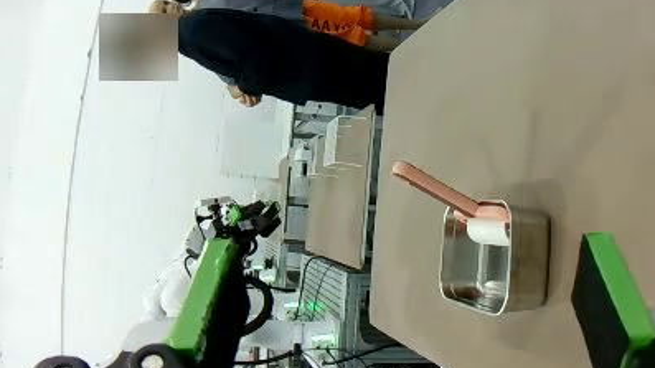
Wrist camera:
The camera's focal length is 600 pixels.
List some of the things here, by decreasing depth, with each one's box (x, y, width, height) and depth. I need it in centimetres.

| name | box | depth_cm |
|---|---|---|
| metal container | [441, 201, 108, 114] | 74.0 |
| pink handled brush | [393, 162, 115, 61] | 66.9 |

